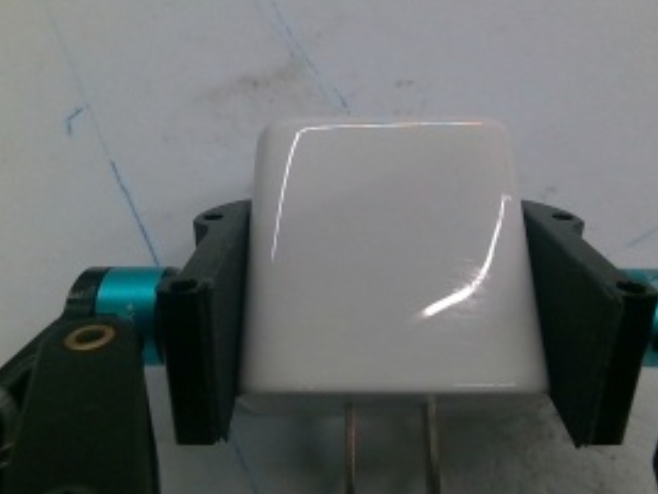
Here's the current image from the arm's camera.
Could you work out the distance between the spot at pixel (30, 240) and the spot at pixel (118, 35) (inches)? 2.5
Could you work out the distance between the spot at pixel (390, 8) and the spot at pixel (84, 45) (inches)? 3.3
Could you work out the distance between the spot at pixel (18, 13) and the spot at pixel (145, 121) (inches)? 2.3
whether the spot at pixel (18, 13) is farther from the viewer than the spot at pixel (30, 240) Yes.
